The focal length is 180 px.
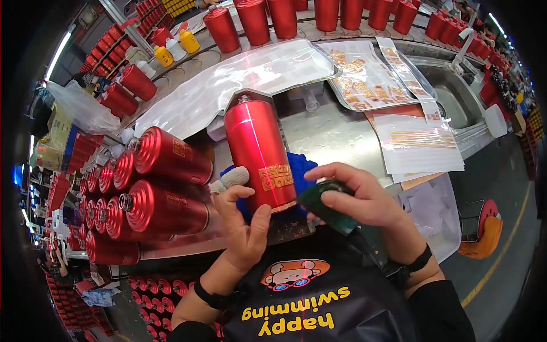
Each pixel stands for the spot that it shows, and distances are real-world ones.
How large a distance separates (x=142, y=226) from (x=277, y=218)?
9.07 inches

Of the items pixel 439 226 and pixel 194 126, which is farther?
pixel 439 226

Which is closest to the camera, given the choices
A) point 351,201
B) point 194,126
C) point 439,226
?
point 351,201

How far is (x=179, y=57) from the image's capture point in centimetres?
47.6

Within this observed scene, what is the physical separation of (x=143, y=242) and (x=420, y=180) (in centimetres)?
69.0

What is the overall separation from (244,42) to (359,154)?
1.707 feet

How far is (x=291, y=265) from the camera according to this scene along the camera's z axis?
0.954 feet

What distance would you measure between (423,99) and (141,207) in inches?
26.25

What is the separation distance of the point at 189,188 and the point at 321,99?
0.382 m

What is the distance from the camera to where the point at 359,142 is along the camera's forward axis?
0.346 metres

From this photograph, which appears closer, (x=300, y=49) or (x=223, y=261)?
(x=223, y=261)

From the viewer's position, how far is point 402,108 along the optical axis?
13.33 inches

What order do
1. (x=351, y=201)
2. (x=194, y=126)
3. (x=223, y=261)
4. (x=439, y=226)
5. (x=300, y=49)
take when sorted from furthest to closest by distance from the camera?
(x=439, y=226), (x=300, y=49), (x=194, y=126), (x=223, y=261), (x=351, y=201)

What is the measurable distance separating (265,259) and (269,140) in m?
0.240

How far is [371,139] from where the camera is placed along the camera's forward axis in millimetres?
345

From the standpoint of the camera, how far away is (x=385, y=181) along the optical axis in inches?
12.43

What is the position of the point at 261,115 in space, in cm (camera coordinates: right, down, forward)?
(-3.2, -9.6, 25.1)

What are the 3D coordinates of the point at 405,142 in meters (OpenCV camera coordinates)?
(0.277, -0.083, 0.320)

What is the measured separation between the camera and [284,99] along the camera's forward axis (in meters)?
0.396

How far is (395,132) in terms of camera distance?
333 millimetres

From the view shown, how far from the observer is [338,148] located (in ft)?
1.140

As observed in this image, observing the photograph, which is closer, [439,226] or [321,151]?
[321,151]

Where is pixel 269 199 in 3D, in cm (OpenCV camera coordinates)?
(-1.7, 2.6, 23.2)
